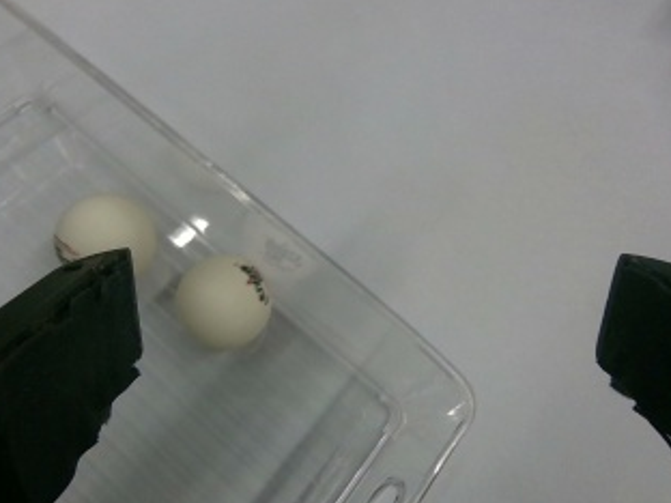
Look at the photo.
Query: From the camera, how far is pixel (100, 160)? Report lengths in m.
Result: 0.237
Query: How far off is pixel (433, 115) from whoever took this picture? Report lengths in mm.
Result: 283
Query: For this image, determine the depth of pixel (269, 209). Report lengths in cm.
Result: 24.4
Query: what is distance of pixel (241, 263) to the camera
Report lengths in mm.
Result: 202
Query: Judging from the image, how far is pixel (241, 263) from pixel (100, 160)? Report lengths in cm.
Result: 10.2
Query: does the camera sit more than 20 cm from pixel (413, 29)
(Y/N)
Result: Y.
